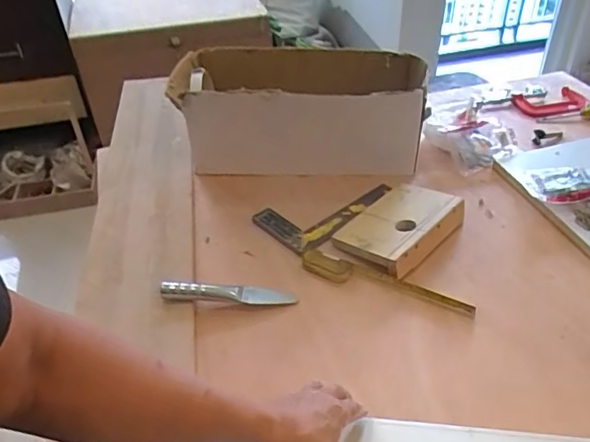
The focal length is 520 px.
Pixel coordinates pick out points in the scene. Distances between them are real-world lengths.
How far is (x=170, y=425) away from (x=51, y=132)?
2239mm

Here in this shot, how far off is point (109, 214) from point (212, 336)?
13.85 inches

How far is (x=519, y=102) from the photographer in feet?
4.069

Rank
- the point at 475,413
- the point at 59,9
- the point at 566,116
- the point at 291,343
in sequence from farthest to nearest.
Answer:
1. the point at 59,9
2. the point at 566,116
3. the point at 291,343
4. the point at 475,413

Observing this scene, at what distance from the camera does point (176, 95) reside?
97.6 centimetres

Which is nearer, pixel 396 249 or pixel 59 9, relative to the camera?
pixel 396 249

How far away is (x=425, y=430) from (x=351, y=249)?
1.035 ft

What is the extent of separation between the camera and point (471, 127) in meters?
1.098

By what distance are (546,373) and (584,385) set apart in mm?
47

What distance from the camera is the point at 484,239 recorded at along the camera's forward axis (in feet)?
2.945

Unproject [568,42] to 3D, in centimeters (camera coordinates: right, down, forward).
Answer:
(131.1, -85.5, 242.0)

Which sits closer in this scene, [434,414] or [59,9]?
[434,414]

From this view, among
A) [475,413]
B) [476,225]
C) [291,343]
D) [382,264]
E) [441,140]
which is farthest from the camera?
[441,140]

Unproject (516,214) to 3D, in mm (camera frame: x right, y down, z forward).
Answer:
(397, -11, 914)

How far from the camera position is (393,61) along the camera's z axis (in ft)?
3.613

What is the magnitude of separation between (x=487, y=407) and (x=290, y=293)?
31.8 centimetres

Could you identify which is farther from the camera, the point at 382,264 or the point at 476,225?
the point at 476,225

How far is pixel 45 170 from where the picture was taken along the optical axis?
239.1 cm

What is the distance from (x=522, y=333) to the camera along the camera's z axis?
2.376ft

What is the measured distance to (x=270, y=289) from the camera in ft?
2.651

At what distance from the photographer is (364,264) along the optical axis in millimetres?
823

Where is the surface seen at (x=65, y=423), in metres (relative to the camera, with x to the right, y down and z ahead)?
(-0.183, 0.161, 0.425)

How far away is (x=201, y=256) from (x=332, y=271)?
23.4 centimetres
